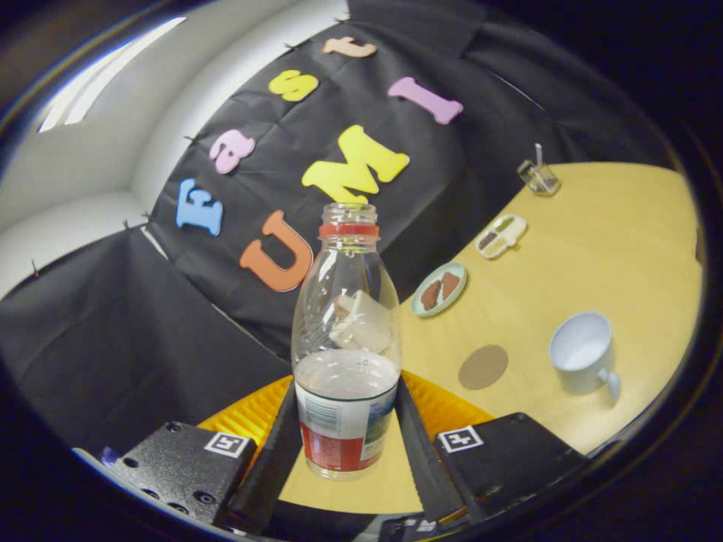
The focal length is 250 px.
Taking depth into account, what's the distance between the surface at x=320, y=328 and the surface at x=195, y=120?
about 111.0 centimetres

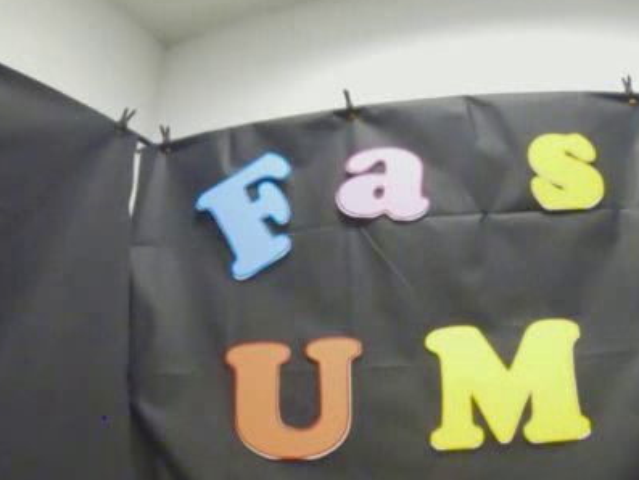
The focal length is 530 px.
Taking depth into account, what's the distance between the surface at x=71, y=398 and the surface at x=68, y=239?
about 32.4 centimetres

